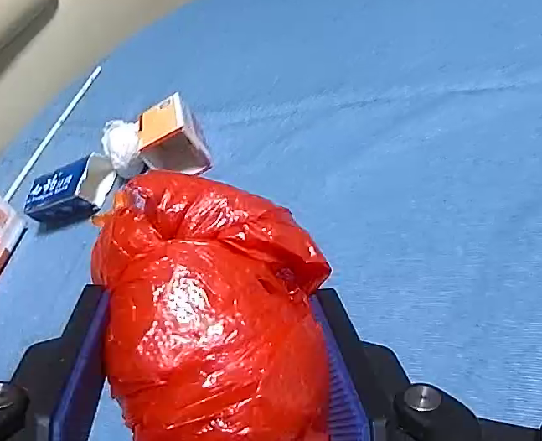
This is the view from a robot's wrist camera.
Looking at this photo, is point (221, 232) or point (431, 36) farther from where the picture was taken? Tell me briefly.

Point (431, 36) is more distant.

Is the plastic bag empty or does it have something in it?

It looks bulging, as if it is filled with something.

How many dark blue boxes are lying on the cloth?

One

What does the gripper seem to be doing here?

Gripping a red plastic bag

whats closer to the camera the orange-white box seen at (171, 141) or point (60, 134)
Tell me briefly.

The orange-white box seen at (171, 141), by the look of it.

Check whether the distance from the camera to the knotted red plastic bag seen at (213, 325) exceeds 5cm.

Yes

